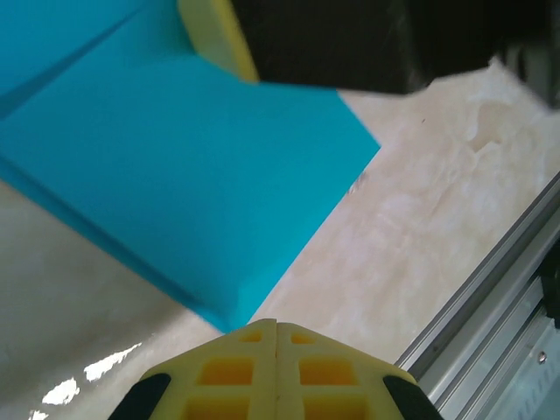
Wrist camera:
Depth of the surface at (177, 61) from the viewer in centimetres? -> 10.4 cm
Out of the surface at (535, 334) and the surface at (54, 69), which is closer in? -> the surface at (54, 69)
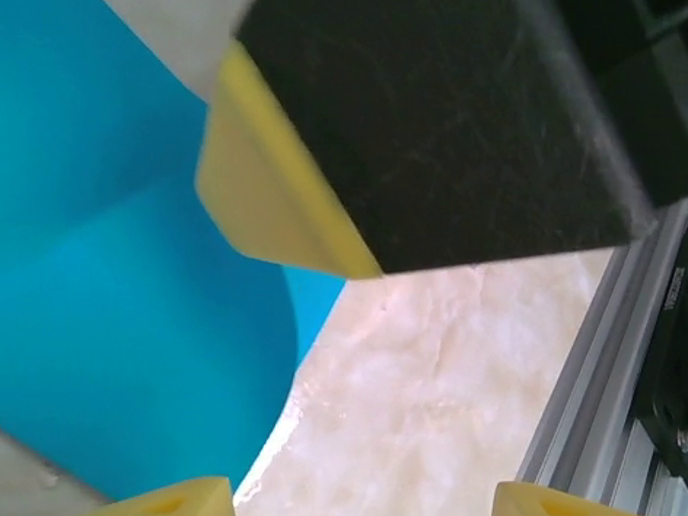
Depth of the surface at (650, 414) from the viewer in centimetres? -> 27.7 cm
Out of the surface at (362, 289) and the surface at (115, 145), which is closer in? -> the surface at (115, 145)
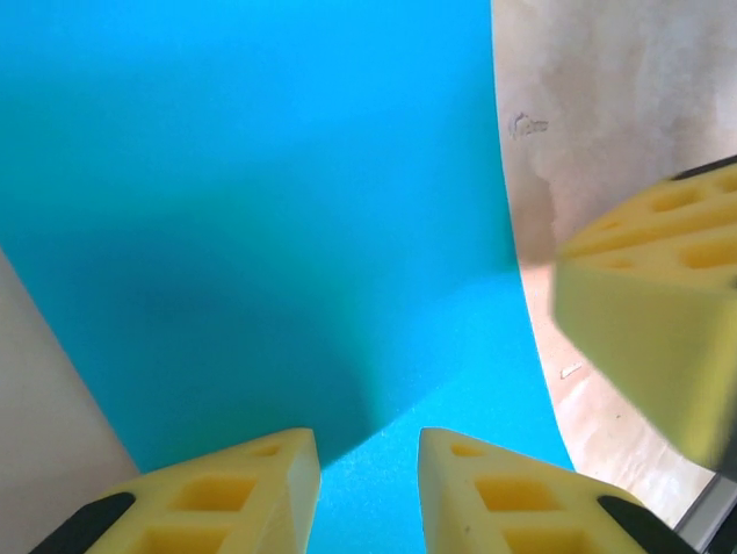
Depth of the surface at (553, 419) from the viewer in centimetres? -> 14.4 cm
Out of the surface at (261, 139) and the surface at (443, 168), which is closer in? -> the surface at (261, 139)
